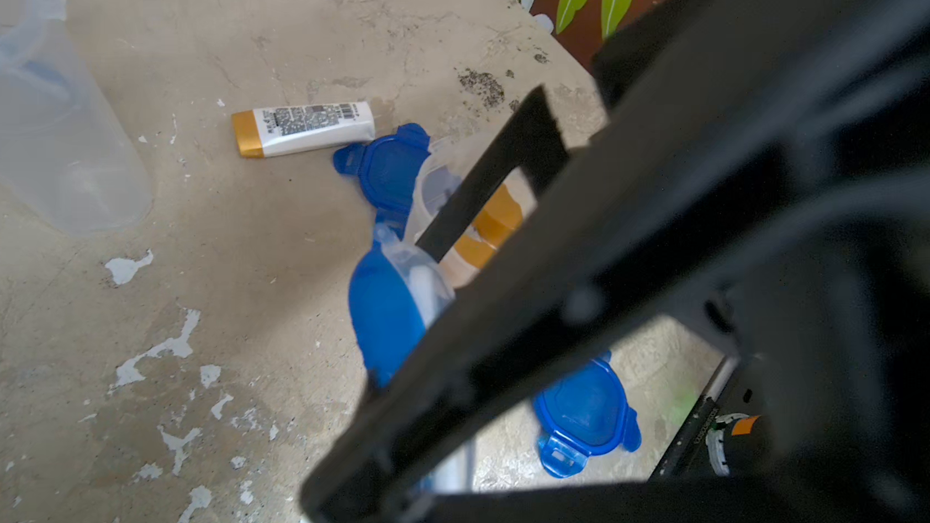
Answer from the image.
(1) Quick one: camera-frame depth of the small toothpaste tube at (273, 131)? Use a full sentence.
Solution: The depth of the small toothpaste tube at (273, 131) is 31.0 cm.
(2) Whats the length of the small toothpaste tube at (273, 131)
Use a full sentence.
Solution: Along its longest axis, the small toothpaste tube at (273, 131) measures 11.6 cm.
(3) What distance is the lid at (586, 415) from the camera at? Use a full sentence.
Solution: In camera coordinates, the lid at (586, 415) has a depth of 30.7 cm.
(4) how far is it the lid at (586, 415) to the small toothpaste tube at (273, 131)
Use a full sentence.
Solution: Measured in 3D, the distance from the lid at (586, 415) to the small toothpaste tube at (273, 131) is 34.0 cm.
